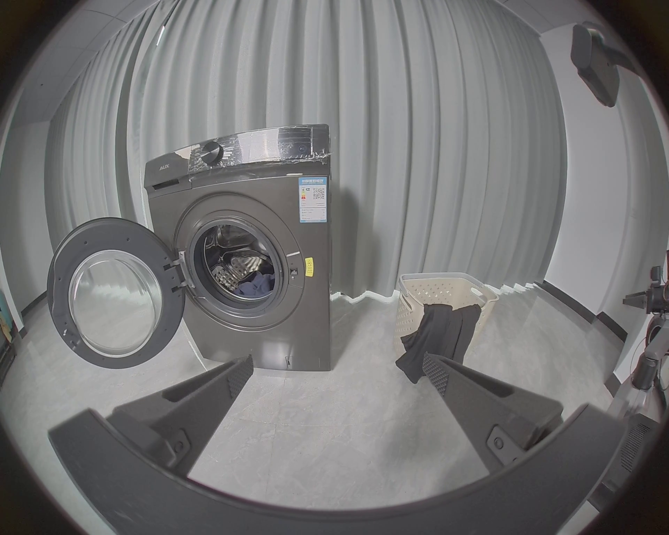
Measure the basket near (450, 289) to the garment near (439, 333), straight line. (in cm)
37.6 centimeters
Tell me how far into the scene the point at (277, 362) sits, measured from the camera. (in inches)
25.7 inches
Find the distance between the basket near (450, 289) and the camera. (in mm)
786 millimeters
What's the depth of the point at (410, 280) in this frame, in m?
0.758 meters
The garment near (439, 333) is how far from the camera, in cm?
50.8 centimeters
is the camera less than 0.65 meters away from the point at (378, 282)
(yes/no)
No
